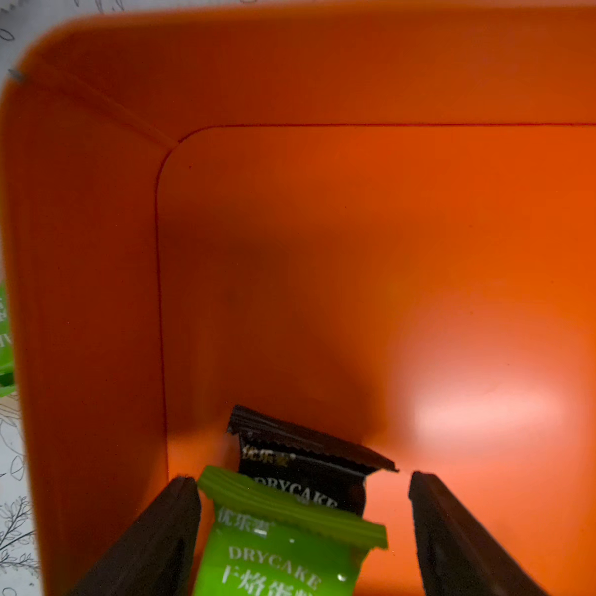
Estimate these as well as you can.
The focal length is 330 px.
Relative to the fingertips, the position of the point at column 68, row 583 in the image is lower.
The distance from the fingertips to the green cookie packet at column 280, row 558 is 0.016 m.
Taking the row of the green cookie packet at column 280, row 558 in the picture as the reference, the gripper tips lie above it.
